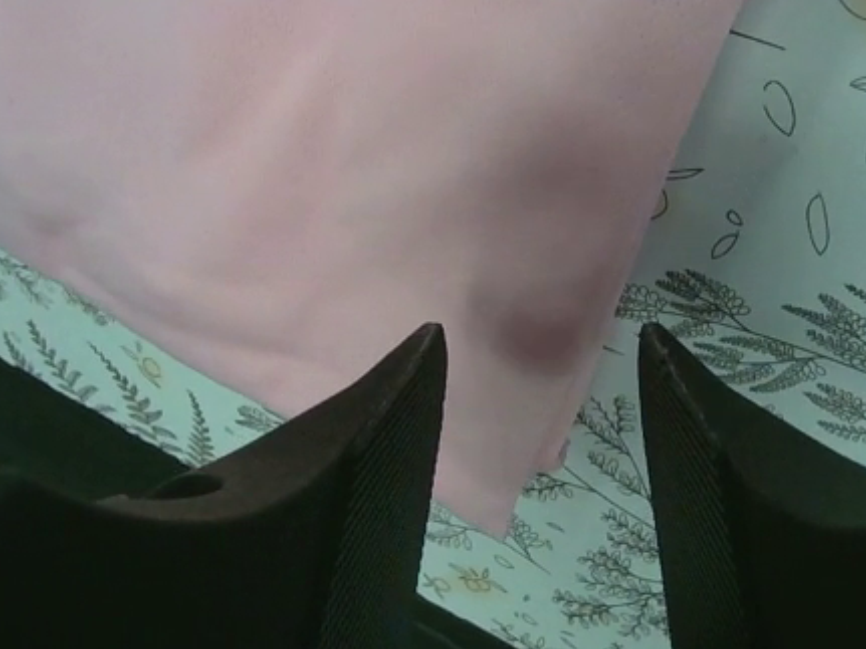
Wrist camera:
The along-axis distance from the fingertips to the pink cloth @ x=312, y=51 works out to five centimetres.
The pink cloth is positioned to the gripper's left.
